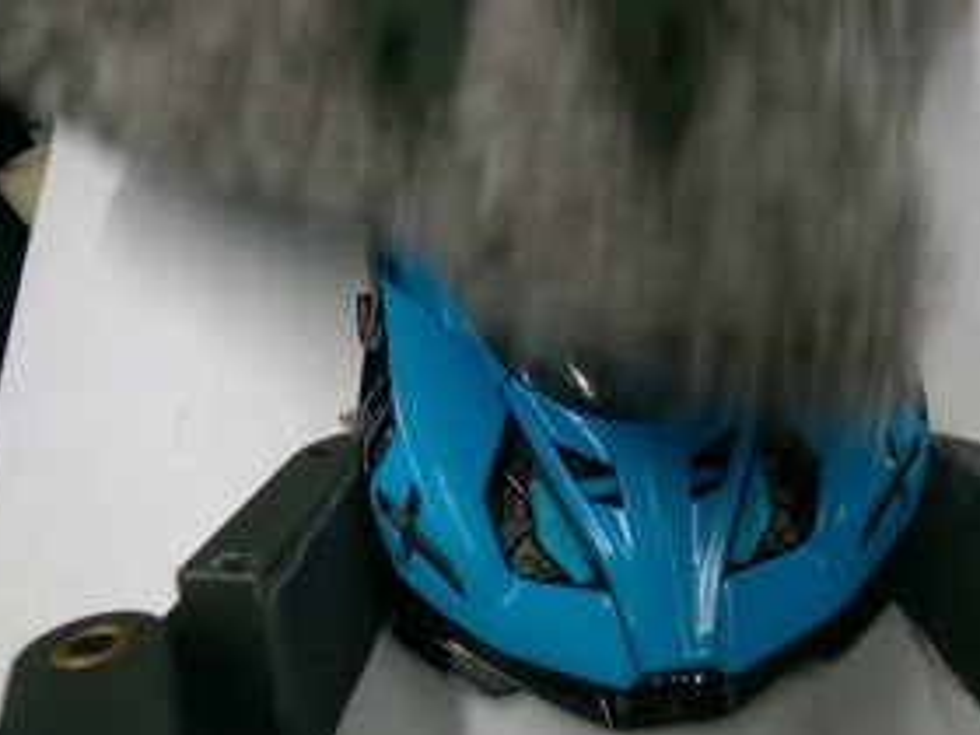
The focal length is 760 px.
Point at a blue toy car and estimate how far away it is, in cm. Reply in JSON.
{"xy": [638, 537], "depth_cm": 6.9}
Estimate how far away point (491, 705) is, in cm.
9.7
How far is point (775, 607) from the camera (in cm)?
7.1
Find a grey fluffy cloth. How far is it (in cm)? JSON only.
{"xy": [631, 155], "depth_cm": 6.7}
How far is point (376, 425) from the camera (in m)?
0.076
